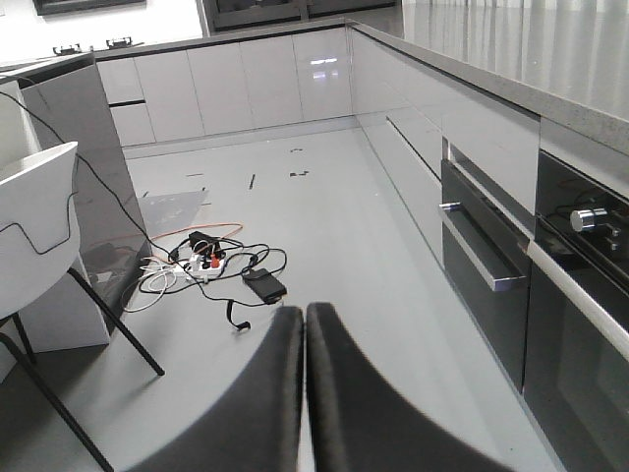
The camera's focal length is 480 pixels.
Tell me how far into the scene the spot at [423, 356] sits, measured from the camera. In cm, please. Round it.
143 cm
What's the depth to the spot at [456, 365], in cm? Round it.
138 cm
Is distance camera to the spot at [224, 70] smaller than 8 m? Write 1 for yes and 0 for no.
1
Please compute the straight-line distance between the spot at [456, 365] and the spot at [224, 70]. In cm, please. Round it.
286 cm
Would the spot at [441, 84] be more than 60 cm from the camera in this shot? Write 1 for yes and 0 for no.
1
